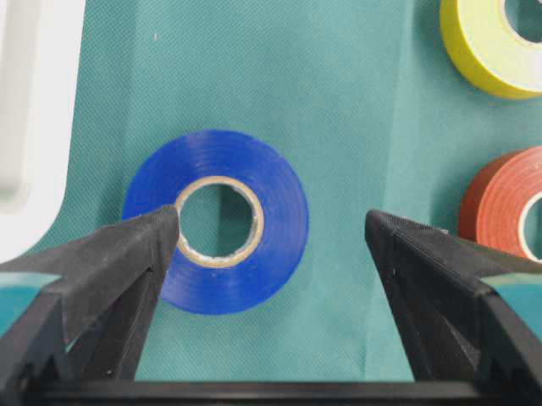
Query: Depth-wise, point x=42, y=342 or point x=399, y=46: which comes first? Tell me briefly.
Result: Out of point x=42, y=342 and point x=399, y=46, closest to the camera is point x=42, y=342.
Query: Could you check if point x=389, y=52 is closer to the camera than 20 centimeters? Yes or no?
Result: No.
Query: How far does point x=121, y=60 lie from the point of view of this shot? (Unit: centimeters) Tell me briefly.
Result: Point x=121, y=60 is at a depth of 22.7 centimeters.
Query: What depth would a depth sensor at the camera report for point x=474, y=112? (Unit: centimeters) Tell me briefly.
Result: The depth of point x=474, y=112 is 24.8 centimeters.
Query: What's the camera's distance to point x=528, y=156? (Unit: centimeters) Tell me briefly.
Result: The distance between the lens and point x=528, y=156 is 23.0 centimeters.
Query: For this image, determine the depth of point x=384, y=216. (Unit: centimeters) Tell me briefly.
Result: The z-distance from the camera to point x=384, y=216 is 15.2 centimeters.
